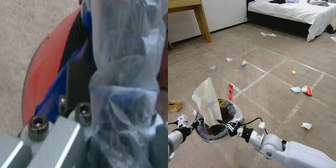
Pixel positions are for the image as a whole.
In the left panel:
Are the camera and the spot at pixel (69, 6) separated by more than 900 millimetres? no
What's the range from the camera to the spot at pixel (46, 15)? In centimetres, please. Approximately 56.4 centimetres.
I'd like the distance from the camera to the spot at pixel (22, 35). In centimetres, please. Somewhere near 52.5 centimetres.
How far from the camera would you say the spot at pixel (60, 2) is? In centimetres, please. The spot at pixel (60, 2) sits about 58.9 centimetres away.
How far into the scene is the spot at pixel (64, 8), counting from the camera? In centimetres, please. That's 59.2 centimetres.
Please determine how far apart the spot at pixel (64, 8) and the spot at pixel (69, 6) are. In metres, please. About 0.018 metres apart.
